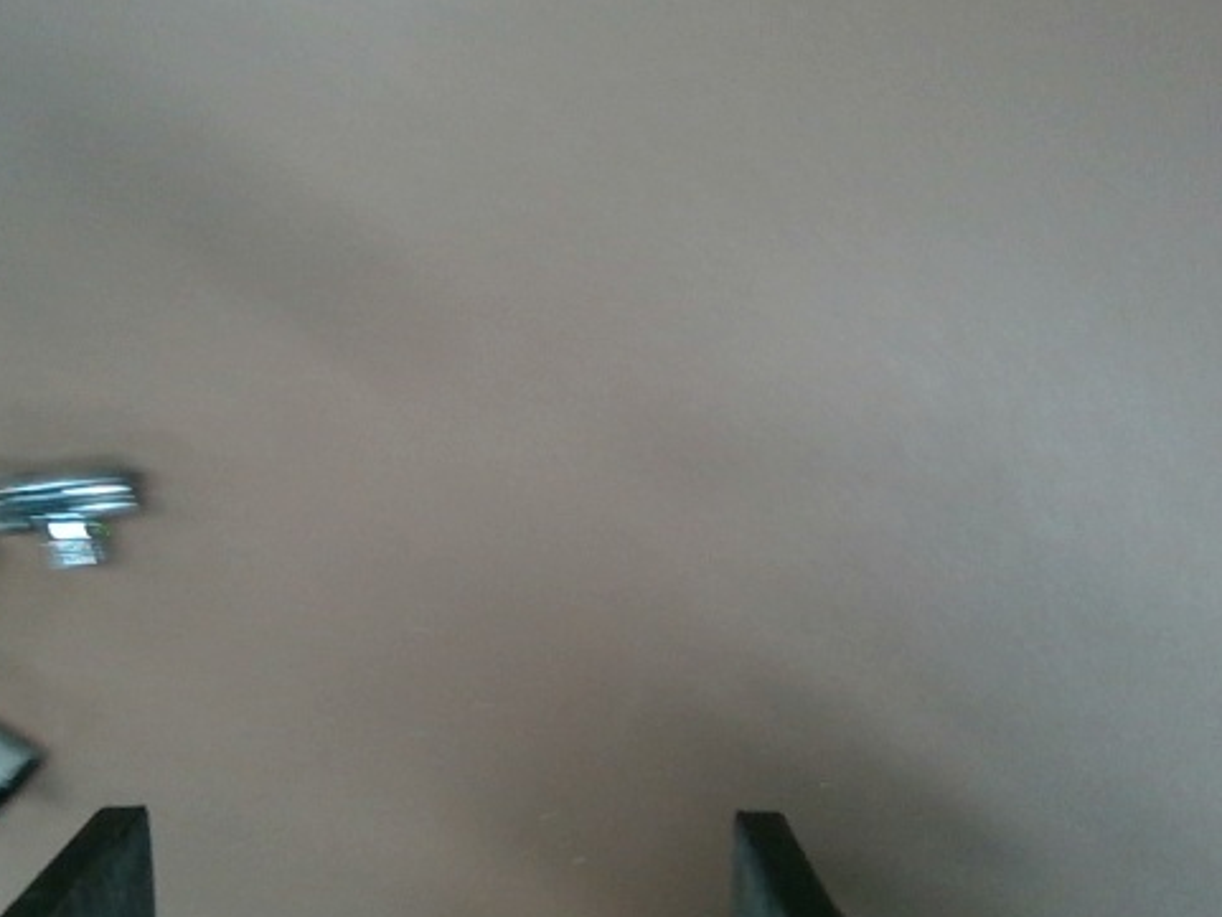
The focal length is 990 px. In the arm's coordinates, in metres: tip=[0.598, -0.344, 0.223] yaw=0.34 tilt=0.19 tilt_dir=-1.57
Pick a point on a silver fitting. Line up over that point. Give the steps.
Silver fitting: at (64, 506)
Spot straight below the gripper: (514, 496)
Error right in the image: about -0.173 m
Error up in the image: about 0.002 m
Image right, in the arm's axes = (cos(yaw), sin(yaw)) = (cos(0.34), sin(0.34)) = (0.943, 0.333)
Image up, in the arm's axes = (-sin(yaw), cos(yaw)) = (-0.333, 0.943)
Move = error right * image right + error up * image up = -0.173 * (0.943, 0.333) + 0.002 * (-0.333, 0.943) = (-0.164, -0.056) m
Goal = tip + move = (0.598, -0.344) + (-0.164, -0.056) = (0.434, -0.400) m
Length of the move = sqrt((-0.164)^2 + (-0.056)^2) = 0.173 m
Lined up before moving (within 0.02 m)? 0.173 >= 0.02, so no
